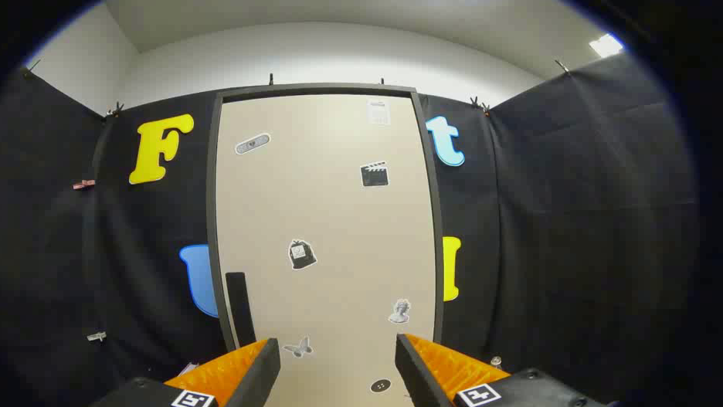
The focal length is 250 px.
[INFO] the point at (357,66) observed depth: 116 cm
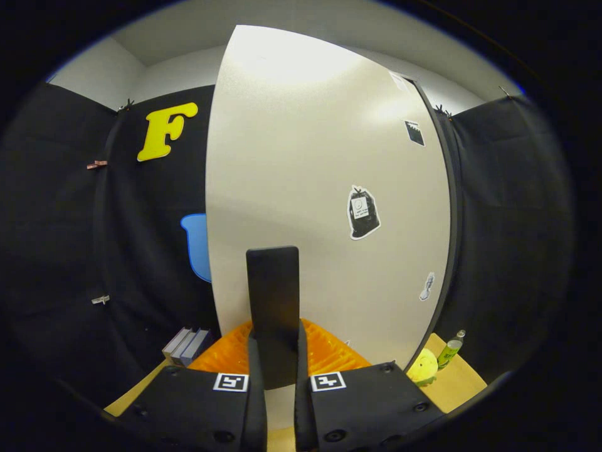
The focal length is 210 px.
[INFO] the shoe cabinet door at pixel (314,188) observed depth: 17 cm
